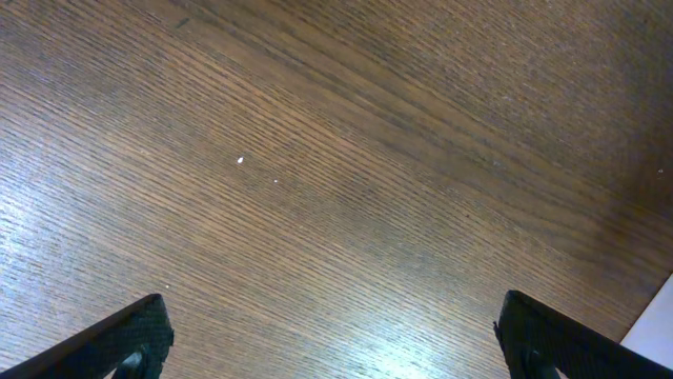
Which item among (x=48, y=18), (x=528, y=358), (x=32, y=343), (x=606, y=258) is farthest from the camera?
(x=606, y=258)

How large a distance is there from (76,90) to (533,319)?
0.180m

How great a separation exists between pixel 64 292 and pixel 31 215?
3.8cm

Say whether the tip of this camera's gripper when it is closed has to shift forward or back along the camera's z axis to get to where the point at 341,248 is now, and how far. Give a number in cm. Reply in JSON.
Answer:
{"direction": "forward", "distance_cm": 7.1}

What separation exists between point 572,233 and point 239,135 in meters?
0.176

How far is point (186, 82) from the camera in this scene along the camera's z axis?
0.472 feet

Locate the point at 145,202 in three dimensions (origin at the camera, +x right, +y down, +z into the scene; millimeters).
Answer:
(-86, 6, 152)

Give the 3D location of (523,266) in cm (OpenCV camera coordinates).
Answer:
(9.8, 4.0, 17.9)

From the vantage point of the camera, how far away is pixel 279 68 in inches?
5.78

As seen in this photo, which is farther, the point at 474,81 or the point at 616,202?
the point at 616,202

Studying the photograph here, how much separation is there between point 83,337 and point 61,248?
110 mm

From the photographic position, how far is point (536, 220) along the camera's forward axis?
174 mm

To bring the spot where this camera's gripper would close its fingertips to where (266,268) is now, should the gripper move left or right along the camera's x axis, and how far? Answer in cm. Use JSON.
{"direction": "left", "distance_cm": 3.3}

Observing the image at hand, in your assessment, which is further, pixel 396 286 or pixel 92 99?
pixel 396 286

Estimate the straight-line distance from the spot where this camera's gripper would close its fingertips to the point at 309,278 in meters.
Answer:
0.074

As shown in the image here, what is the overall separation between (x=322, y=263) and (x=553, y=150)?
5.00 inches

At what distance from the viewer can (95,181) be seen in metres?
0.147

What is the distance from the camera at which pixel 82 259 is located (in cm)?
15.3

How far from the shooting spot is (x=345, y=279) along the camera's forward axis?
170 millimetres

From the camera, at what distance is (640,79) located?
165mm

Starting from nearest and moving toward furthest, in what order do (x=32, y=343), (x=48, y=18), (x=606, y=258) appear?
(x=48, y=18) < (x=32, y=343) < (x=606, y=258)

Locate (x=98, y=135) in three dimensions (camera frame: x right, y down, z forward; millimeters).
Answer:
(-102, -23, 144)

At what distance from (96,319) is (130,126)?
93 mm

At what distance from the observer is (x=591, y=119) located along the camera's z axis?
0.546 feet

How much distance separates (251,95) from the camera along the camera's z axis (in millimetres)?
148

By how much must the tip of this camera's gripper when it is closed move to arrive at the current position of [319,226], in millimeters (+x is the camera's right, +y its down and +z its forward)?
(-8, -16, 67)

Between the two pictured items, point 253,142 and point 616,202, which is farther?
point 616,202
